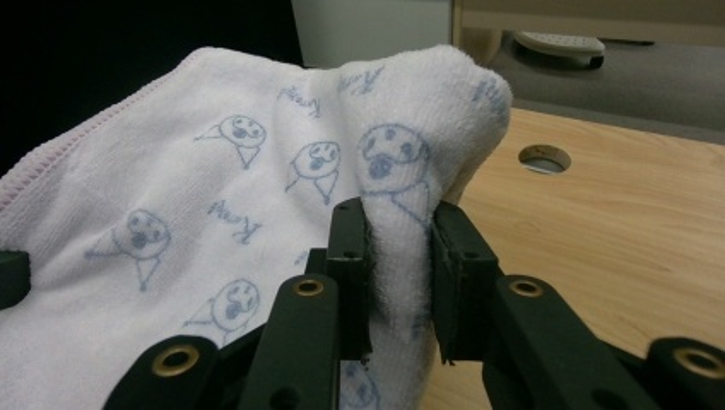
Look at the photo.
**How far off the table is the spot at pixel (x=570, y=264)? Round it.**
0 cm.

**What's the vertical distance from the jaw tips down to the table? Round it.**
17 cm.

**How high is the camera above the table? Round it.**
25 cm.

